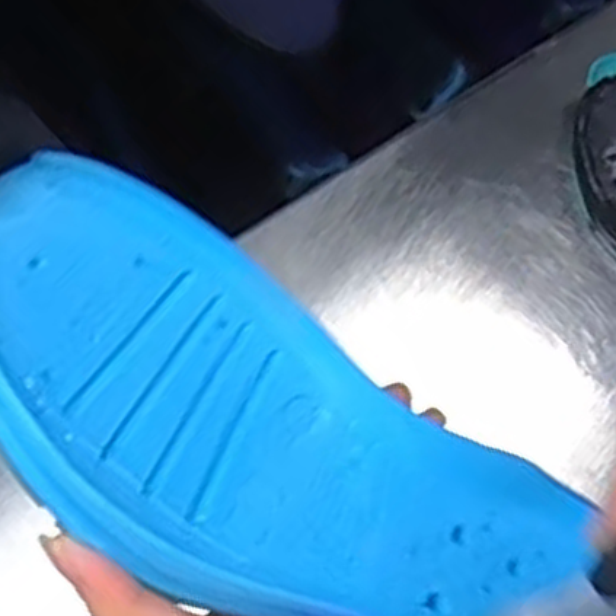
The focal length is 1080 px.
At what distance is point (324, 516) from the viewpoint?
32.8cm

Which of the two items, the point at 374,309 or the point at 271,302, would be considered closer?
the point at 271,302

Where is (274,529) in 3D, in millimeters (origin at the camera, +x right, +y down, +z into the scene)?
(-9, 64, 319)

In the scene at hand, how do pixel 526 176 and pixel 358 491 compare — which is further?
pixel 526 176

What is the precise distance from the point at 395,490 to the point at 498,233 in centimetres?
24.7

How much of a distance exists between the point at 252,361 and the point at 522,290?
9.46 inches

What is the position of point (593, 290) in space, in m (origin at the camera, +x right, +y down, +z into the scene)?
(0.146, -0.009, 0.542)

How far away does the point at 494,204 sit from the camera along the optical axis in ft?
1.844

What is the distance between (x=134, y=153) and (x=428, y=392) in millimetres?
224

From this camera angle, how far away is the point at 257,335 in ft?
1.139

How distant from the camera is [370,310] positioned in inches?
21.76

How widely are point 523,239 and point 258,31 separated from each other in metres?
0.221

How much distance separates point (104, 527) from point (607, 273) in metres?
0.330

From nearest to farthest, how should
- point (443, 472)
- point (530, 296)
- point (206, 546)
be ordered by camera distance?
point (206, 546) < point (443, 472) < point (530, 296)

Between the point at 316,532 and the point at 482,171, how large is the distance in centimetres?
29.6

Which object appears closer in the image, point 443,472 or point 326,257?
point 443,472

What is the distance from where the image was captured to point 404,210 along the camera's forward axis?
1.864 ft

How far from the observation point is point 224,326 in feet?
1.131

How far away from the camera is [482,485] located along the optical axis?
34.7cm

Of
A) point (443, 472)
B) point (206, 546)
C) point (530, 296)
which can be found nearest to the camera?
point (206, 546)

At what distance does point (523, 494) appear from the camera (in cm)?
34.7

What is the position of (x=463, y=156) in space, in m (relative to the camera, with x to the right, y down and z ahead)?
(0.083, -0.081, 0.572)

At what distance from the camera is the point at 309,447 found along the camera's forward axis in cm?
33.8
